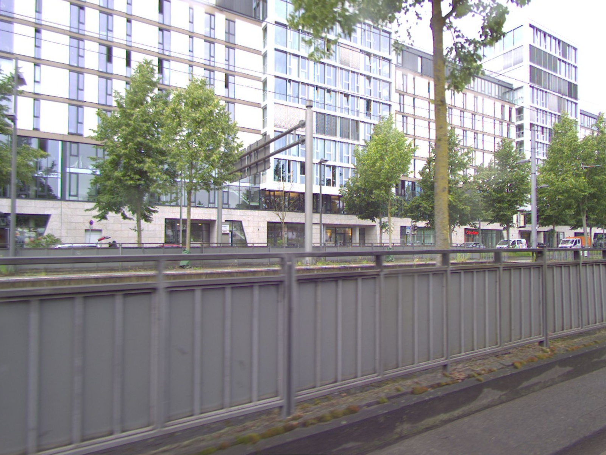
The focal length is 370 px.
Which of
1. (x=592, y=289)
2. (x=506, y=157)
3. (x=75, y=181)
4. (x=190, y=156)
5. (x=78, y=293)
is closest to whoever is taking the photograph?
(x=592, y=289)

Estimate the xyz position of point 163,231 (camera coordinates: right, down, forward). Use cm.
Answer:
(-1498, 41, 4001)

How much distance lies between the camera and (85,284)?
9720mm

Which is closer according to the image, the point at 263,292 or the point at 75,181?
the point at 263,292

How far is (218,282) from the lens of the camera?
434 inches

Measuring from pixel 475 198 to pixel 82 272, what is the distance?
37.5 m

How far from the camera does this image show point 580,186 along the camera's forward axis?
1074 inches

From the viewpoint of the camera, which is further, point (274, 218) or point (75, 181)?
point (274, 218)

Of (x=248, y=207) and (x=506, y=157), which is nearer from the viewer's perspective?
(x=248, y=207)

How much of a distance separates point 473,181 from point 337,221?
18.9m

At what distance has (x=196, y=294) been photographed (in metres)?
8.62

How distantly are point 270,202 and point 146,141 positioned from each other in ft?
71.7

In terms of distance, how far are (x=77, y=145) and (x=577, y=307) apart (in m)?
42.4

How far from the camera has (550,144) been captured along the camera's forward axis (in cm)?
2920

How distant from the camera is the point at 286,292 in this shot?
918cm

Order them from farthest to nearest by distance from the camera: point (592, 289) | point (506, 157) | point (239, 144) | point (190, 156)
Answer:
1. point (506, 157)
2. point (239, 144)
3. point (190, 156)
4. point (592, 289)

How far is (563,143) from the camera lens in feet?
91.0

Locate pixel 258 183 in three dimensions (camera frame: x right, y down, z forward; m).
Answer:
(-5.05, -4.75, 42.18)

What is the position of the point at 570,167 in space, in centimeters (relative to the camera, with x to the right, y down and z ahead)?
(1919, -414, 2686)

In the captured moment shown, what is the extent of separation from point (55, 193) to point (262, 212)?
19568mm

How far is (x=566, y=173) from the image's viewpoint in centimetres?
2711

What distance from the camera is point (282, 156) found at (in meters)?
41.3

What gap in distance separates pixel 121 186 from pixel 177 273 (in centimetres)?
1590
